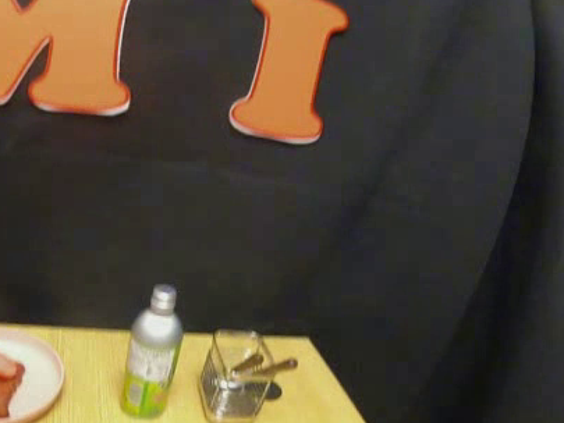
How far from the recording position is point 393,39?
74.3cm

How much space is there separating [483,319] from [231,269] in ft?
1.660

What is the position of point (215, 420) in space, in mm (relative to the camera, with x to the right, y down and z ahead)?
(-73, 299, 513)

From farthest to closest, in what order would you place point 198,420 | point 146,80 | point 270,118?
point 270,118 → point 146,80 → point 198,420

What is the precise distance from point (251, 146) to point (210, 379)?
15.77 inches

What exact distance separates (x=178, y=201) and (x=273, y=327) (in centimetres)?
31.6

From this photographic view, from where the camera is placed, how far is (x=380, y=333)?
2.813 feet

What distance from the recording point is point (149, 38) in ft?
2.046

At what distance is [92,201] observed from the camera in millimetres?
663

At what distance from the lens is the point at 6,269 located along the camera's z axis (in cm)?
64.9

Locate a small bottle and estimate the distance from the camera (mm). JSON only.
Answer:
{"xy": [153, 354], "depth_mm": 457}

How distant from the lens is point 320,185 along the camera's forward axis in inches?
30.05

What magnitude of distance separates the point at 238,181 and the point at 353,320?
369 mm

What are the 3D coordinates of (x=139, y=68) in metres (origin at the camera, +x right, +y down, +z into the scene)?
(-0.188, -0.251, 0.632)

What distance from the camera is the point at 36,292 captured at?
0.671m

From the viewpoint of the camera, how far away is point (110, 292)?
0.707 m

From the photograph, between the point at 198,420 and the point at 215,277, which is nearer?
the point at 198,420

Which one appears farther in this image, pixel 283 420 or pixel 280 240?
pixel 280 240

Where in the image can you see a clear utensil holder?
(236, 377)
